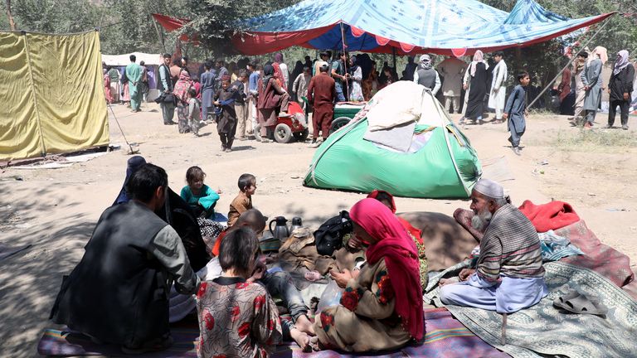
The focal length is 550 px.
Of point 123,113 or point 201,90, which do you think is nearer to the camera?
point 201,90

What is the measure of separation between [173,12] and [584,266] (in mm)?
24950

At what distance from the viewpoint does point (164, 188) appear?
3.13m

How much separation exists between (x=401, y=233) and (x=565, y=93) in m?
15.0

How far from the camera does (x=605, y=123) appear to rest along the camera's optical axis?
13.6 meters

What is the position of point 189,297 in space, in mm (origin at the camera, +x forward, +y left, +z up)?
(3607, 840, -775)

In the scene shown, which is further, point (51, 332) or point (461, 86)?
point (461, 86)

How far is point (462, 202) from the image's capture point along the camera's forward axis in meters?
6.82

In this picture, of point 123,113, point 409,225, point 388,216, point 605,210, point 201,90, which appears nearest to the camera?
point 388,216

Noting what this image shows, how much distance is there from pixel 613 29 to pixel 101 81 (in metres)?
20.4

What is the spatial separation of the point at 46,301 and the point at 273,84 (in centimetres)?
763

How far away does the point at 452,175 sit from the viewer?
674 cm

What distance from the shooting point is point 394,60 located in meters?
16.0

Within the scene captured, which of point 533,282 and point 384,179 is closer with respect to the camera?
point 533,282

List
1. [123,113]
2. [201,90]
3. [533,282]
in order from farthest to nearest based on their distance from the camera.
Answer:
1. [123,113]
2. [201,90]
3. [533,282]

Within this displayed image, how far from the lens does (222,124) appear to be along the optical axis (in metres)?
10.2

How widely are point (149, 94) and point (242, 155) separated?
13581 mm

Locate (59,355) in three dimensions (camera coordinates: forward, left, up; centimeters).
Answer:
(323, 151, -103)

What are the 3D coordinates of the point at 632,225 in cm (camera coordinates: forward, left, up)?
(577, -327, -49)

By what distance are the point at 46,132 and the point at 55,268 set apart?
6.66 meters

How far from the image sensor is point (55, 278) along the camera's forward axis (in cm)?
423

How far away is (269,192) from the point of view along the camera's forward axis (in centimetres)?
736

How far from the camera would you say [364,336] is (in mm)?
3096
